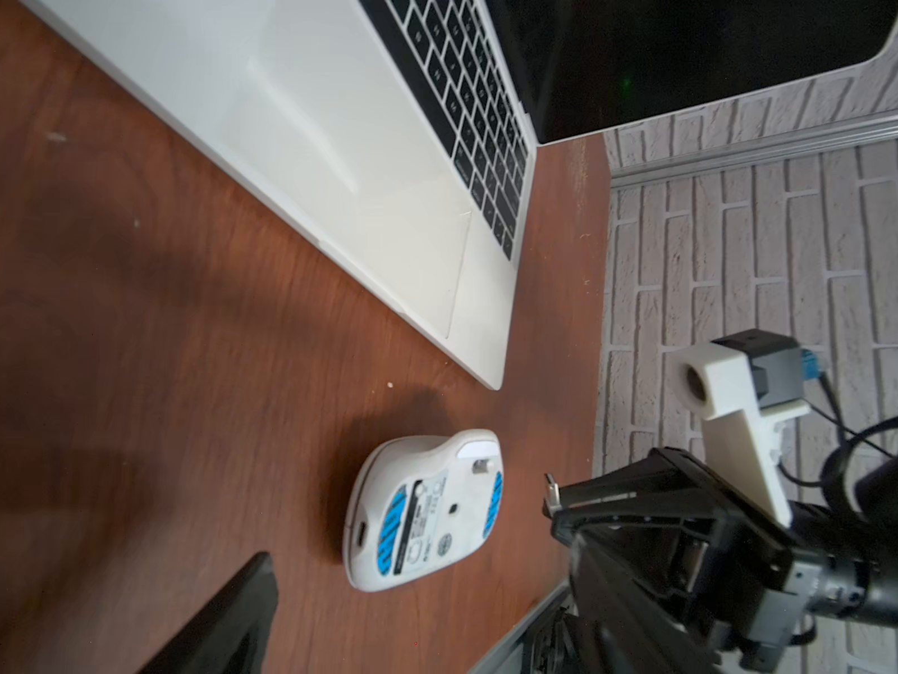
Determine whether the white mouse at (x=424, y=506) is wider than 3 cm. yes
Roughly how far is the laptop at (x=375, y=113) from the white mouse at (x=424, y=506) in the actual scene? about 15.3 cm
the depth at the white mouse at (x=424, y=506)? about 15.7 cm
